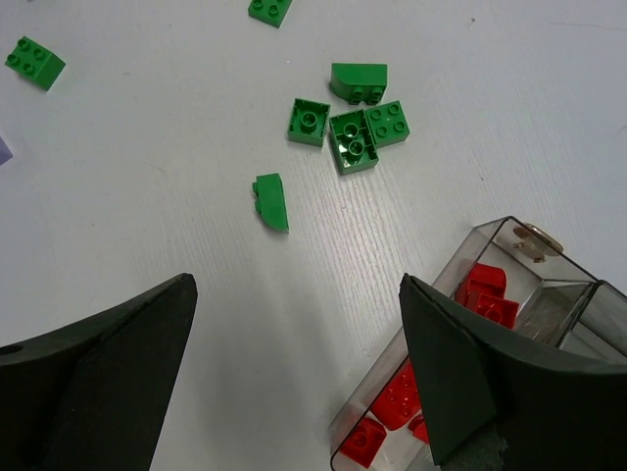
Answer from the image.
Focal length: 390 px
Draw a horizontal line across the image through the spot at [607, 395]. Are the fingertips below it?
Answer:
no
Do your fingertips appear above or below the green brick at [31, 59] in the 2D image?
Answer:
below
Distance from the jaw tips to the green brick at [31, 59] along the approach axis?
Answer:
approx. 25.7 cm
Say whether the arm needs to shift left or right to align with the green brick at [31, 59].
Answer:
left
